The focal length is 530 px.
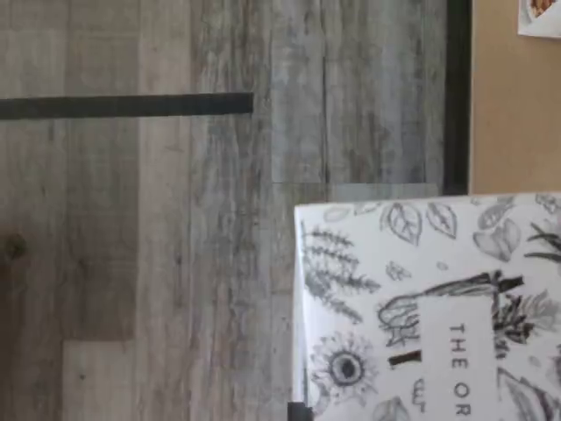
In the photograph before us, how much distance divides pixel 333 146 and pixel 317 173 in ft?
0.088

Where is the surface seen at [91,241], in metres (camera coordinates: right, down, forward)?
(-0.174, 0.019, 0.470)

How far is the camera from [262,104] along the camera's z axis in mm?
467

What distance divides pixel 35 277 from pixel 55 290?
0.070 feet

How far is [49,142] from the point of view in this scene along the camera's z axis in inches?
18.61

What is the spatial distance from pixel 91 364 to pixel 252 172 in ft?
0.718

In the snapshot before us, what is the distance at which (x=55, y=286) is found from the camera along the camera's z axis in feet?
1.539

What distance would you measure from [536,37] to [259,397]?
361 millimetres

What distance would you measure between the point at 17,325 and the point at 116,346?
90 mm

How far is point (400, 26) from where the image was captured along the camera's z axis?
46.5 centimetres

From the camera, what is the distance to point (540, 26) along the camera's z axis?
367mm

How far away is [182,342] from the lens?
46.5 centimetres

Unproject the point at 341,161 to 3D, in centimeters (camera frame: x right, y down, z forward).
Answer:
(4.7, -5.1, 46.4)

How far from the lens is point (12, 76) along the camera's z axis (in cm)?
47.5

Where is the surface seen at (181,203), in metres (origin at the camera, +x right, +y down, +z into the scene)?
(-0.094, -0.015, 0.468)

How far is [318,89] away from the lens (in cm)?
46.6

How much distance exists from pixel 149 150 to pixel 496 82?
0.290m

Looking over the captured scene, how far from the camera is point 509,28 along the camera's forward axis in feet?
1.276
